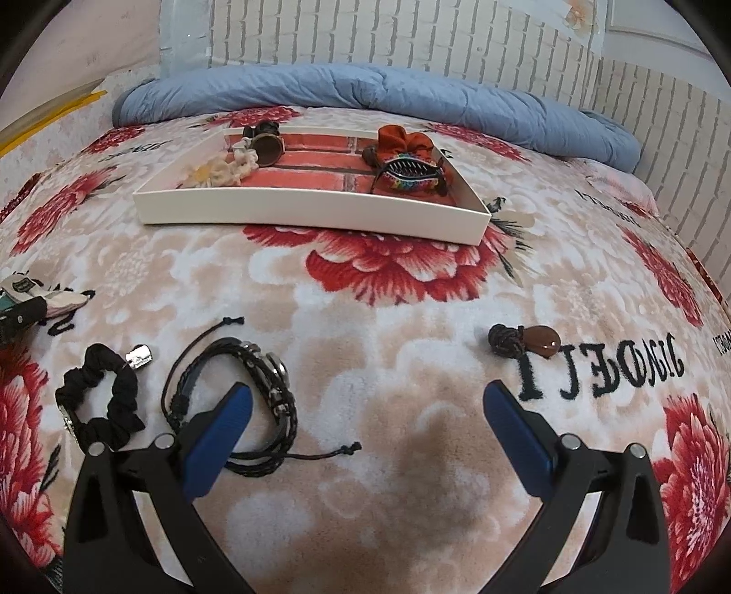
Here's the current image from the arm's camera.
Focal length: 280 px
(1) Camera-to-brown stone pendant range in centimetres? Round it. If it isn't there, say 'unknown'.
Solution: 17
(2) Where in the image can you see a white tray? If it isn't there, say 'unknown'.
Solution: 311,212
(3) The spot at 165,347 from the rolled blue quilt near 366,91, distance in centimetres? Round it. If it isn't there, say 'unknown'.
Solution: 80
